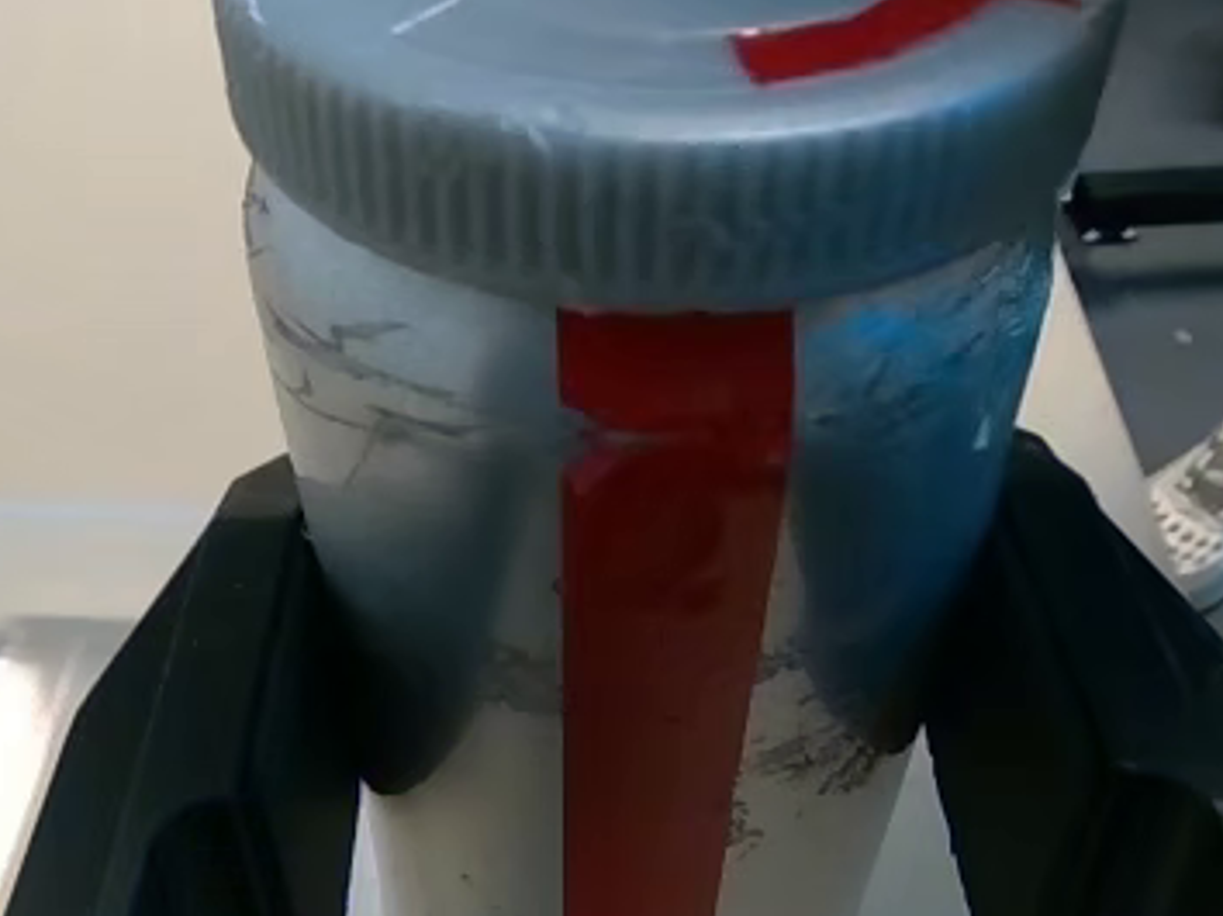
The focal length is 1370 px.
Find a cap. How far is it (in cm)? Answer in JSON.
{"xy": [592, 29], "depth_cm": 6.8}
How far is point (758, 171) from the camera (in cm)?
6.3
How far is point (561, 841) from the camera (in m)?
0.101
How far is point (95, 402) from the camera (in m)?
0.340
